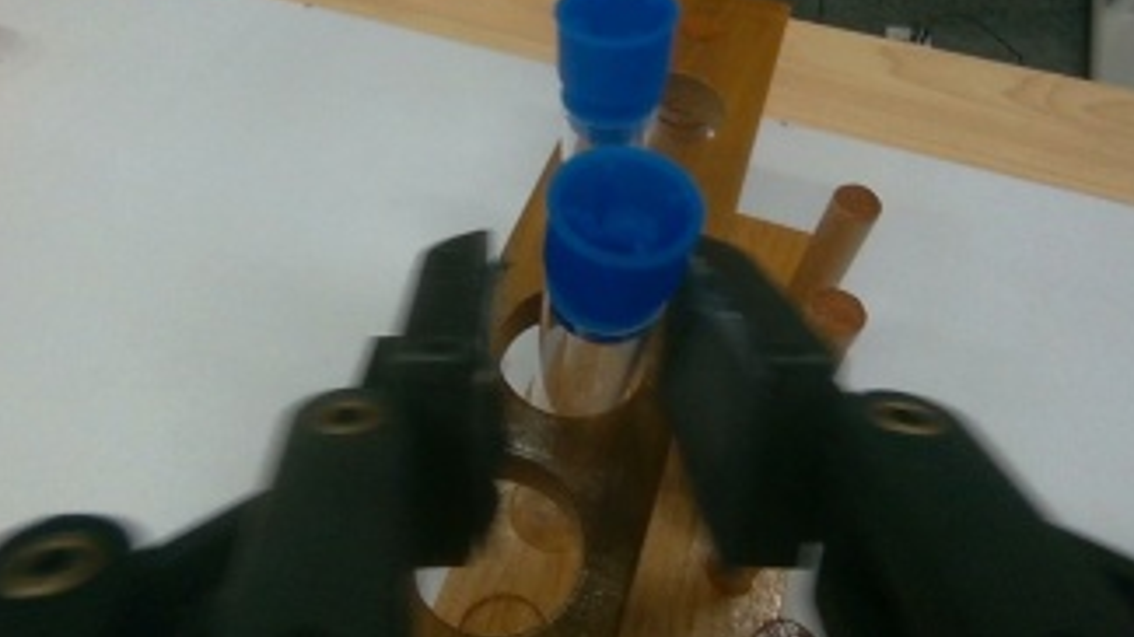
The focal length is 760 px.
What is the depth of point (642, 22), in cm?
10.0
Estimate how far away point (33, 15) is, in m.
0.325
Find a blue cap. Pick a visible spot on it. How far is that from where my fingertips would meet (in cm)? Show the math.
Where the fingertips would meet: at (562, 315), depth ≈ 11.2 cm
Blue cap: at (624, 204), depth ≈ 7.2 cm
Ahead = object depth − fingertip depth = 7.2 − 11.2 = -4.0 cm
Right of the fingertips ≈ 0.3 cm
Down from the fingertips ≈ -1.3 cm
Distance = √(ahead² + right² + down²) = √((-4.0)² + 0.3² + (-1.3)²) = 4.2 cm
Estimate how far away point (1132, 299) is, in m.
0.222
